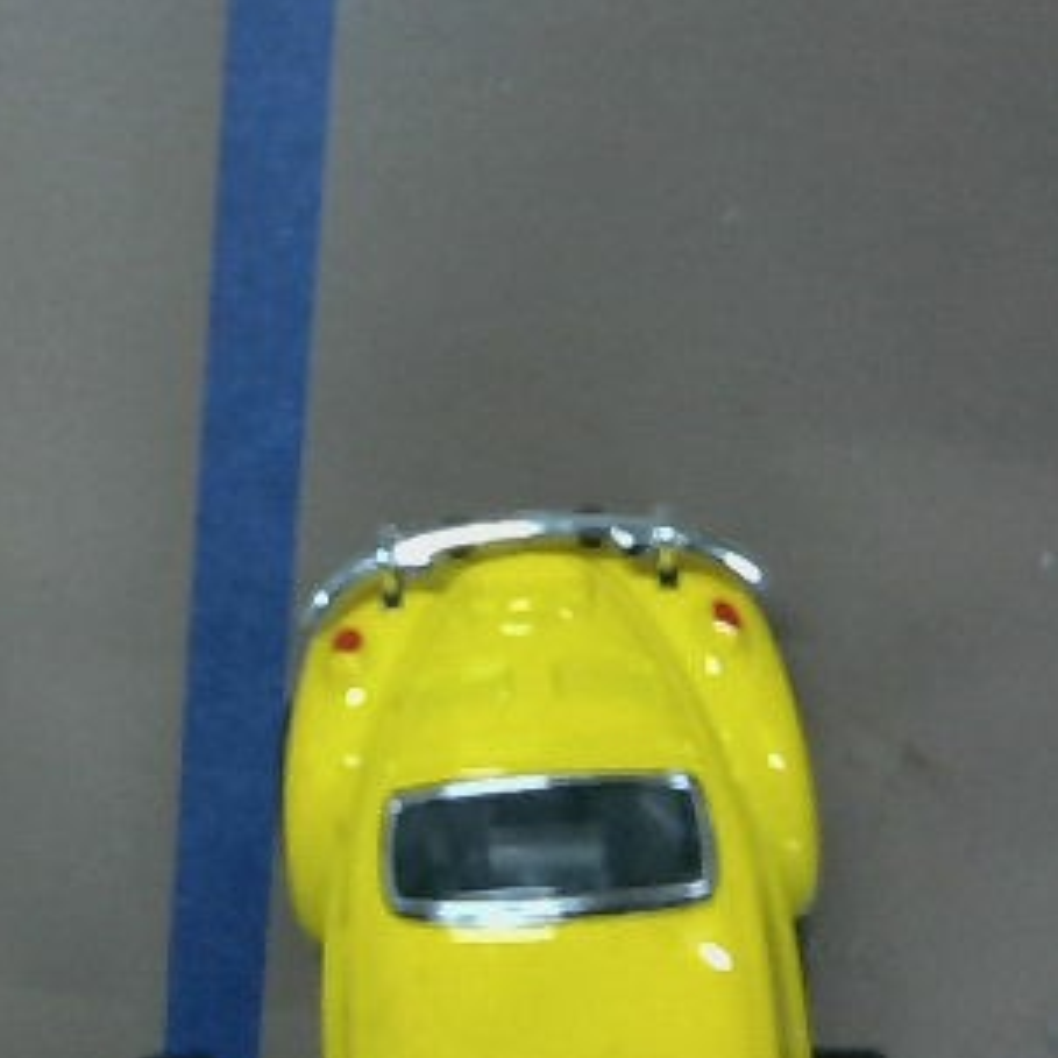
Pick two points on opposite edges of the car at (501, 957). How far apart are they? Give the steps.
True size ≈ 4.0 cm
Edge pixels: (324, 964), (798, 946)
Apparent size = √((798 − 324)² + (964 − 946)²) = 474 px
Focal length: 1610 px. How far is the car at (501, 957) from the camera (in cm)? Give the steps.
Depth = focal length × true size / apparent size = 1610 × 4.0 / 474 = 13.6 cm
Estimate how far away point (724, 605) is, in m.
0.15
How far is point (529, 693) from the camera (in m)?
0.14
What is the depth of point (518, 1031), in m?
0.13
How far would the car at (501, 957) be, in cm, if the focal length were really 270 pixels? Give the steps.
Depth = focal length × true size / apparent size = 270 × 4.0 / 474 = 2.3 cm
